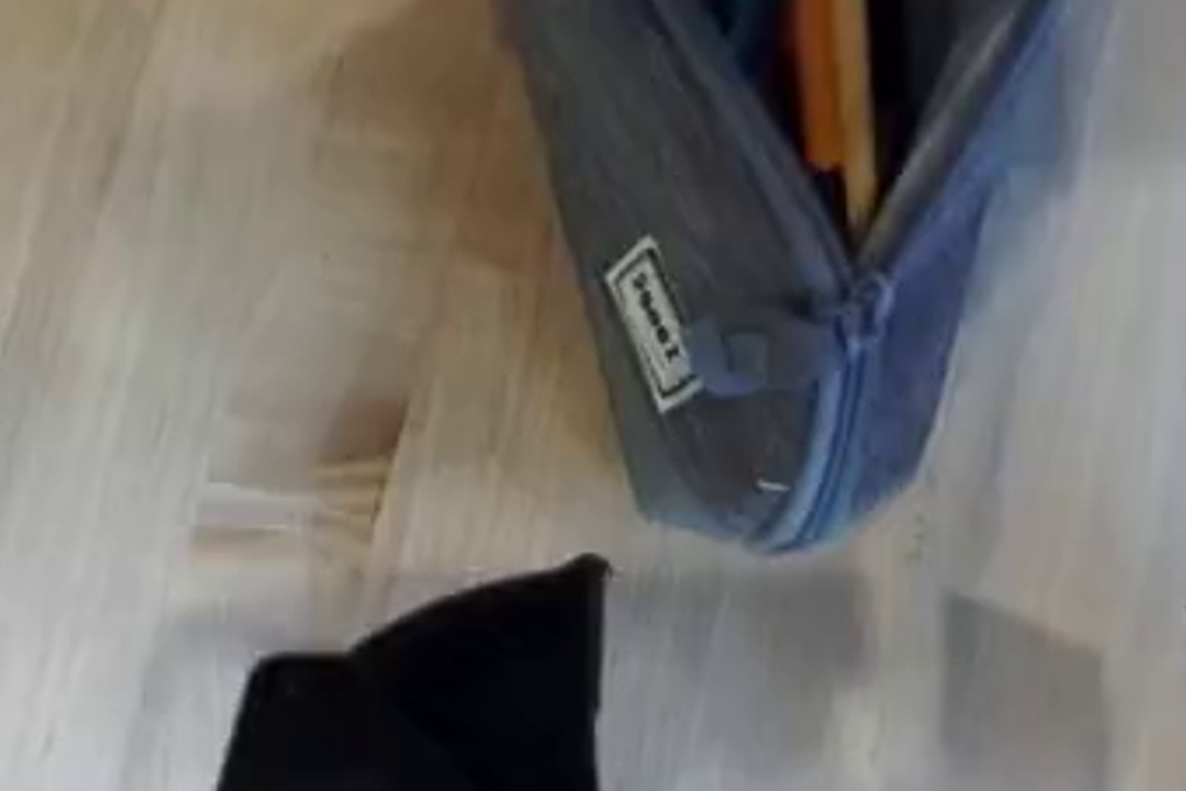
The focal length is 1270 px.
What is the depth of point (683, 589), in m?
0.34
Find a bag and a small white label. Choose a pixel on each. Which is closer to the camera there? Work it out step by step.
Bag: pixel (774, 330), depth ≈ 26.3 cm
Small white label: pixel (641, 292), depth ≈ 30.1 cm
Comparison: 26.3 < 30.1
Answer: bag
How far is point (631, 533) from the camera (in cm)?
33.6
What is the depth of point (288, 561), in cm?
33.2
